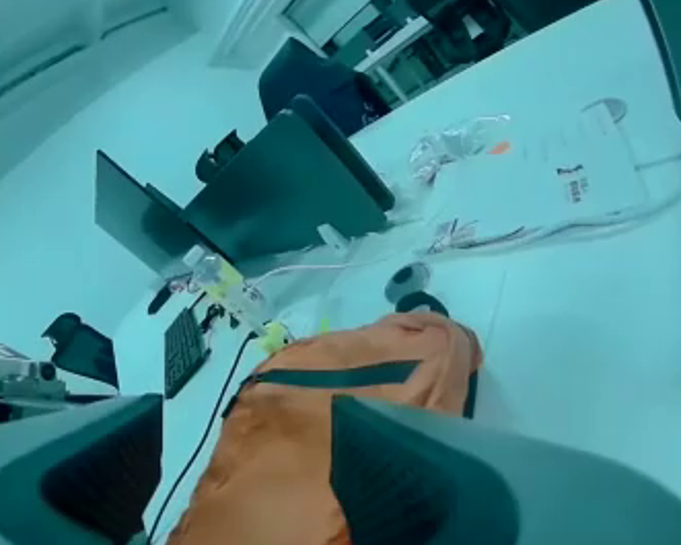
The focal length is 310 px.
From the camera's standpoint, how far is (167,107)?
8.512ft

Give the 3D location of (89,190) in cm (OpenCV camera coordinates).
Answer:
(-218.8, -71.6, 209.1)

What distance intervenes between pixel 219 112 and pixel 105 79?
1.296 metres

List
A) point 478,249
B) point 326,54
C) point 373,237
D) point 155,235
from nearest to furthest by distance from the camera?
point 478,249
point 373,237
point 155,235
point 326,54

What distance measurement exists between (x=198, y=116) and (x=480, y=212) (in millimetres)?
3318

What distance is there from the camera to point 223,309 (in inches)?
29.83

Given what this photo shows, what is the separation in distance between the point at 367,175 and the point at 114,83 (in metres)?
3.387

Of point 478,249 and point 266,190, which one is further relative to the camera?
point 266,190

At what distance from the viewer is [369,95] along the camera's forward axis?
1028 millimetres

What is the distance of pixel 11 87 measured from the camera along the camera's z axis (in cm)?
156.3

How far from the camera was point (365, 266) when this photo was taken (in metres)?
0.500

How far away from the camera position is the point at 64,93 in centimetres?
192.5

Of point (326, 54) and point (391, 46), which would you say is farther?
point (326, 54)

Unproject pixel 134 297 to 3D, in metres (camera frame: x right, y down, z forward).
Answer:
(-1.759, 0.256, 2.311)

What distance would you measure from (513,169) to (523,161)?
1.8 centimetres

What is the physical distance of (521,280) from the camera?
0.302 meters

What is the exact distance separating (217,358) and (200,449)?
21.6 cm

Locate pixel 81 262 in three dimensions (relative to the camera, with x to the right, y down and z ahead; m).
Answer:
(-2.161, -0.042, 2.030)

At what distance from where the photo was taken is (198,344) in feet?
2.201

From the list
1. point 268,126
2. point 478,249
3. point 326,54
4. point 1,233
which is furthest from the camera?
point 326,54

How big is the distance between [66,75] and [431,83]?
3851 millimetres

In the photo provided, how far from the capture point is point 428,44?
2708mm

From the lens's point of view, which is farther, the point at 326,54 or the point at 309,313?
the point at 326,54
